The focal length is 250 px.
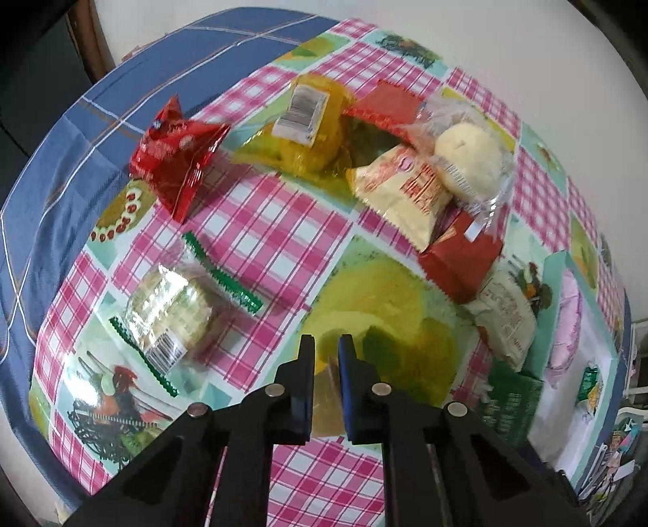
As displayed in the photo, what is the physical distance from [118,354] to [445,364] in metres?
0.216

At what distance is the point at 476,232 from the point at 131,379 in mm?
243

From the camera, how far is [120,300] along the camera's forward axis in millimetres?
122

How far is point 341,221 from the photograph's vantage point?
155 millimetres

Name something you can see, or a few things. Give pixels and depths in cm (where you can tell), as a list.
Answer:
- checked tablecloth (259, 227): 14.8 cm
- yellow bag (308, 118): 12.1 cm
- cream packet (405, 191): 13.4 cm
- clear bag (470, 158)
- pale packet (506, 316): 14.2 cm
- red-brown box (462, 264): 13.6 cm

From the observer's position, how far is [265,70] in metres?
0.183

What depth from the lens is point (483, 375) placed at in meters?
0.149

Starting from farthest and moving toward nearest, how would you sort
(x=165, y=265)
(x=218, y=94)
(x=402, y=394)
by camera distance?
(x=218, y=94), (x=165, y=265), (x=402, y=394)

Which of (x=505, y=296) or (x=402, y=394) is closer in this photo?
(x=402, y=394)

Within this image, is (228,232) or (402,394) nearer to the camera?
(402,394)

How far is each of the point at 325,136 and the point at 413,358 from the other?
5.66 inches

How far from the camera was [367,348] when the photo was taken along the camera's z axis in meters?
0.142

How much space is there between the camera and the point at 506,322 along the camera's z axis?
5.55 inches

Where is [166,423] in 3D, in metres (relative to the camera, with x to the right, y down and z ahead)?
(-0.093, 0.086, 0.108)

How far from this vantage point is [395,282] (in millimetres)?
153

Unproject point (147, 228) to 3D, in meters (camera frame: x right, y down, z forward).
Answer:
(-0.119, -0.035, 0.136)

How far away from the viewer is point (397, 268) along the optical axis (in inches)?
6.09

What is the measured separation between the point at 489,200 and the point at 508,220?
0.336 ft
